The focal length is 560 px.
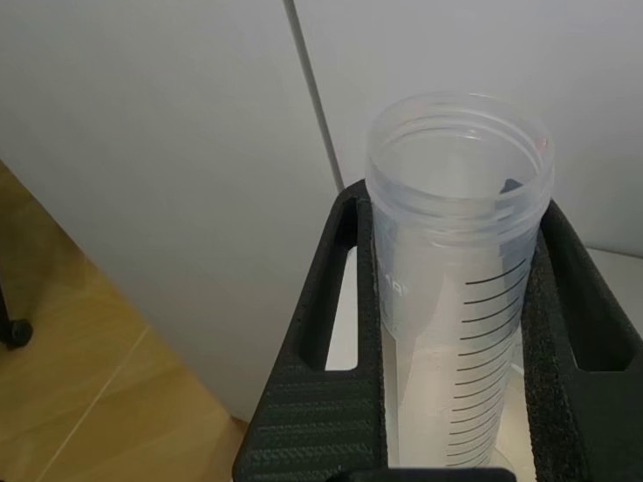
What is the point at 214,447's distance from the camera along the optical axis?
1.092 meters

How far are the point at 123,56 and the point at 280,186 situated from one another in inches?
5.36

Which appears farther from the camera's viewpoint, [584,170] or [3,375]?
[3,375]

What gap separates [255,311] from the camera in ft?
2.183

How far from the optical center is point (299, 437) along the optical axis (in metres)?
0.071

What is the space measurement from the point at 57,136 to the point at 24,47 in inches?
4.43

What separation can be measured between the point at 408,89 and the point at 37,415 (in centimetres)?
122.3

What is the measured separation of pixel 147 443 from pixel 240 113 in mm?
934

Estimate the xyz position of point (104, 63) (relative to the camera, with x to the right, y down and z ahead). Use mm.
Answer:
(-148, -123, 403)

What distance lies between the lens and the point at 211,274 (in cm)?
62.7

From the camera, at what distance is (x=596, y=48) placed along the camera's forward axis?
22.8 cm

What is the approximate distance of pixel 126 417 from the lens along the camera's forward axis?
1.186 meters

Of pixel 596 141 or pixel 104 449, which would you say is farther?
pixel 104 449

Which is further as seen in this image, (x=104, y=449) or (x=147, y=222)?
(x=104, y=449)

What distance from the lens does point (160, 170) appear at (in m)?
0.496

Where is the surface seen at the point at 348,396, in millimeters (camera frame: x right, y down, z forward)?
(4, 20, 75)

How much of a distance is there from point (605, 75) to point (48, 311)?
4.689 feet

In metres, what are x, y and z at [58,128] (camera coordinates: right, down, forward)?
(-0.225, -0.099, 0.515)

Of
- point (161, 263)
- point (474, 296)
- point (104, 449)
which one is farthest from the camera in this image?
point (104, 449)

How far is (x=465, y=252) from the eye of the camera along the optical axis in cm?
9.8

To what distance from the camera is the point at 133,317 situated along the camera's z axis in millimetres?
1346

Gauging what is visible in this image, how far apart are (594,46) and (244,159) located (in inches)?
10.28

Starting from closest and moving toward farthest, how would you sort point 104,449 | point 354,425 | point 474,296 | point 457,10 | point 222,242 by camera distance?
point 354,425
point 474,296
point 457,10
point 222,242
point 104,449
